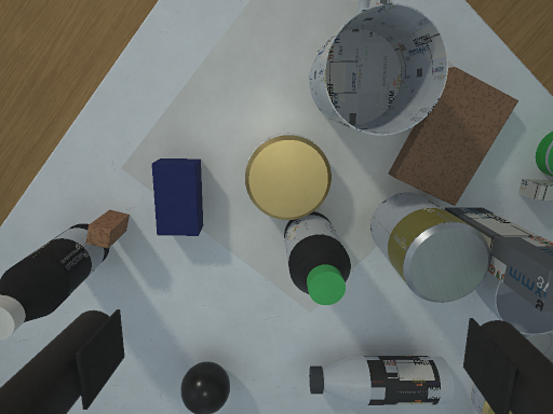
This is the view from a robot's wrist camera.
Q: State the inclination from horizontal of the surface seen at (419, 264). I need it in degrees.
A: About 0°.
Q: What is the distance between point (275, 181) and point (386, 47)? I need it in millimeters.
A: About 168 millimeters.
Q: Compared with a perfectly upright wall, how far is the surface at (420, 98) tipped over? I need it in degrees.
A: About 0°.
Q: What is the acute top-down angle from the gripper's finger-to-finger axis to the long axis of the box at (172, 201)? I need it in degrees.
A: About 89°.
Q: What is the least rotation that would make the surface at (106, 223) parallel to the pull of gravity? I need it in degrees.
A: About 1°.
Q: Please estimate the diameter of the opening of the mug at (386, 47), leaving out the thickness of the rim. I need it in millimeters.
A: About 91 millimeters.
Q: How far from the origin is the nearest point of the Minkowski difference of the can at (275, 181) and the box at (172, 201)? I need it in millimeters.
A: About 47 millimeters.
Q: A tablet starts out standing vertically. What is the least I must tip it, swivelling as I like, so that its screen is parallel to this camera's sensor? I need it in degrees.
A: About 74°.
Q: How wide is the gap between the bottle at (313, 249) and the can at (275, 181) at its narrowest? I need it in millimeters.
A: About 4 millimeters.
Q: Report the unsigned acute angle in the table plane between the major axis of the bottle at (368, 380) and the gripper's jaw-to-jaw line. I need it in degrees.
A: About 2°.
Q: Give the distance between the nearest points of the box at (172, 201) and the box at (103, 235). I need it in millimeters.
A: About 37 millimeters.
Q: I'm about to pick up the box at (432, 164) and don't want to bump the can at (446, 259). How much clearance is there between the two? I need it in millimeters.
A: About 6 millimeters.
